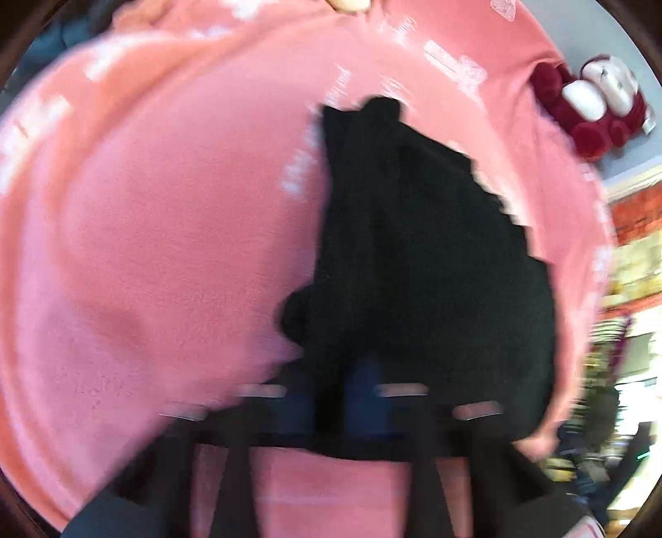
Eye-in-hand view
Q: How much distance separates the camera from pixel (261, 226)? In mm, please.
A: 118 mm
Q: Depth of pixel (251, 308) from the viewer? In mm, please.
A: 109 mm
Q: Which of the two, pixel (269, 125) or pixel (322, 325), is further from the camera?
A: Pixel (269, 125)
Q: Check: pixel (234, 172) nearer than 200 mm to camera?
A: Yes
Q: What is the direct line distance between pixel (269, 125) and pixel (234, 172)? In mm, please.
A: 43 mm
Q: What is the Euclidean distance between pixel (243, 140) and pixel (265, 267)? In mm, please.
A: 76 mm
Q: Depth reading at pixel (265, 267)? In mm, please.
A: 115 mm
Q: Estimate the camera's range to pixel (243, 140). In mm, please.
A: 124 mm
